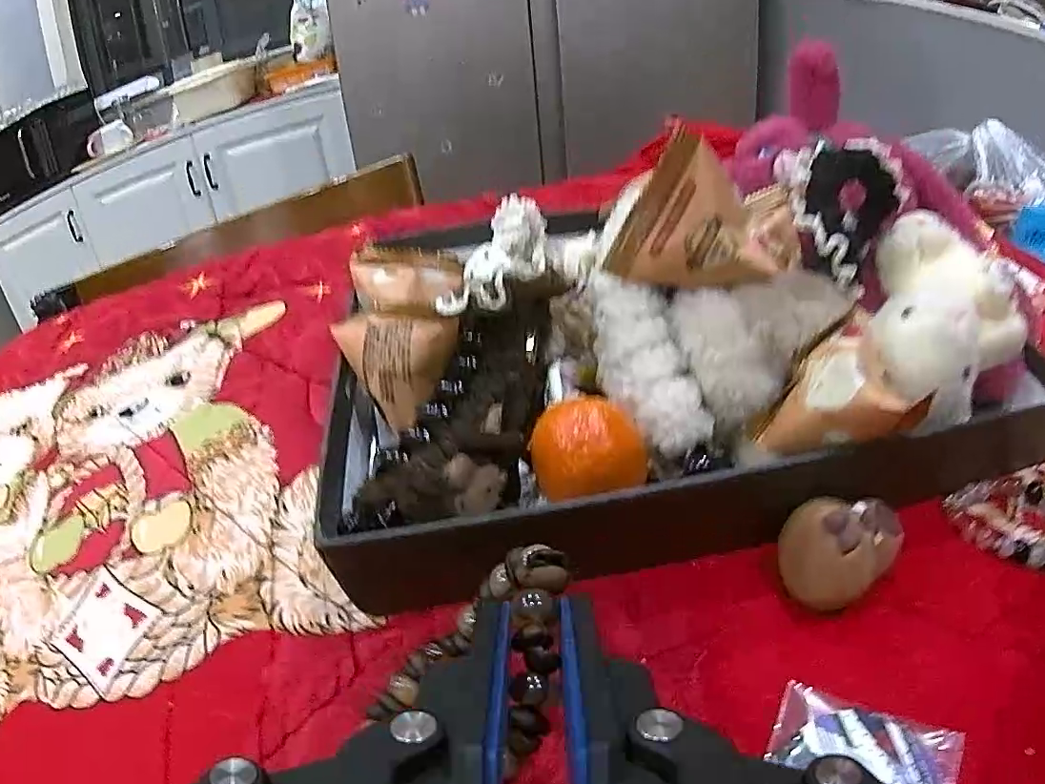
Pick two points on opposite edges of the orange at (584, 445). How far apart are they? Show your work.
True span ≈ 3.4 cm
Edge pixels: (530, 456), (640, 435)
Span in the image = sqrt((640 - 530)^2 + (456 - 435)^2) = 112 px
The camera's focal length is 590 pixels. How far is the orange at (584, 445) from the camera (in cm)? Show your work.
Depth = focal length * true span / span in the image = 590 * 3.4 / 112 = 17.9 cm
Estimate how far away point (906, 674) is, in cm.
14.6
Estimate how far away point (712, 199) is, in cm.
17.5
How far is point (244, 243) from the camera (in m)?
0.527
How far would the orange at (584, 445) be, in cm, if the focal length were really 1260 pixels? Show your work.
Depth = focal length * true span / span in the image = 1260 * 3.4 / 112 = 38.2 cm
